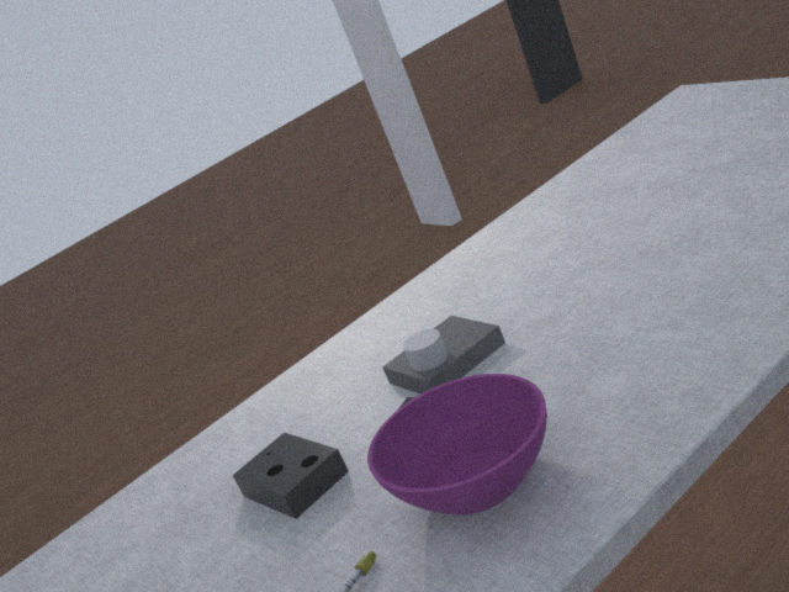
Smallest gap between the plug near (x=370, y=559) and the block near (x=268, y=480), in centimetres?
About 12.7 cm
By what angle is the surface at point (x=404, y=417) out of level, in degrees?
About 73°
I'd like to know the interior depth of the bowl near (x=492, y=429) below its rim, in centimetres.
About 6.0 cm
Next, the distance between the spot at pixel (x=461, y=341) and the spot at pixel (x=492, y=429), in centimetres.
About 18.9 cm
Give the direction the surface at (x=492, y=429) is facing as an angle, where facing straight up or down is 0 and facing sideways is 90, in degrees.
About 48°
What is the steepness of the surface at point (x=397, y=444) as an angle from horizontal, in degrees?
About 63°
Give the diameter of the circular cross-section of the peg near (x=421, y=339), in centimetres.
About 4.4 cm
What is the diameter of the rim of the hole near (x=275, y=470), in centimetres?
About 1.9 cm
